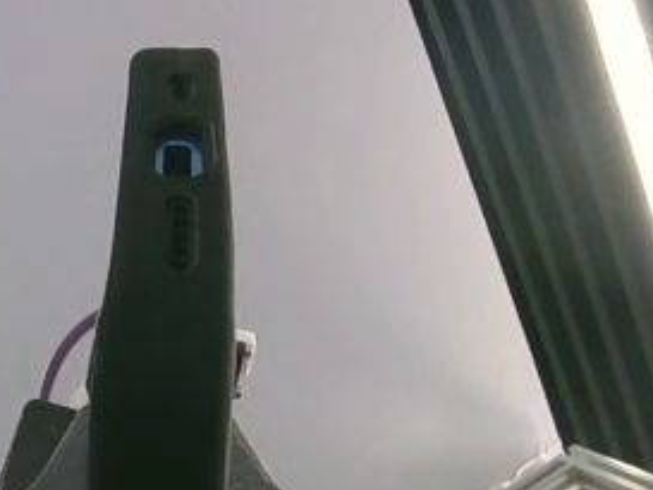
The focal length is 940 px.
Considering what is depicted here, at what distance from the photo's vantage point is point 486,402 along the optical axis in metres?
1.076

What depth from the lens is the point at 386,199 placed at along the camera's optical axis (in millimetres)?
990

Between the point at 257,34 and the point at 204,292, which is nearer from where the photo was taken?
the point at 204,292

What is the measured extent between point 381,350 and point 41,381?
36.2 cm

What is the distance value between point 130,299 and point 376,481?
958mm

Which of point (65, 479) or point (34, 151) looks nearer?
point (65, 479)

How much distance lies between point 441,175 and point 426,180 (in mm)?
19

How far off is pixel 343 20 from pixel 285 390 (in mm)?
372

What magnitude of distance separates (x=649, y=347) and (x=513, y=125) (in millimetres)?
763

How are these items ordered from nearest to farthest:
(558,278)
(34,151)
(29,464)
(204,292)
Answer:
(204,292) → (29,464) → (34,151) → (558,278)

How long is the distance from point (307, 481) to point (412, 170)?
1.118 ft

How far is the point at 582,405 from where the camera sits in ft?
10.768

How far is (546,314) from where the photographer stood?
3.235 m

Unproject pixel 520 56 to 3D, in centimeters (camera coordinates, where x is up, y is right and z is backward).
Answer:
(52.8, 53.3, -280.0)

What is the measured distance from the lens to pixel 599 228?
2.838 m

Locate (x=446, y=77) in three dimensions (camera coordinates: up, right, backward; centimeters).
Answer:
(52.9, 36.8, -312.4)

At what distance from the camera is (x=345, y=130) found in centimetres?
96.0

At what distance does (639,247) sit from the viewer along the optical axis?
272.4 centimetres

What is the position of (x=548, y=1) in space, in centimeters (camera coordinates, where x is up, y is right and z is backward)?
(63.0, 56.5, -260.1)

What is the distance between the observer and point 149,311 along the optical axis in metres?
0.091

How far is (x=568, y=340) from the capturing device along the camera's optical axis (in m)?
3.207

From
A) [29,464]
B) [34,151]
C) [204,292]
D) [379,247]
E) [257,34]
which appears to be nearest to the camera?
[204,292]

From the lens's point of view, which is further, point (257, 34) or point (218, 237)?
point (257, 34)
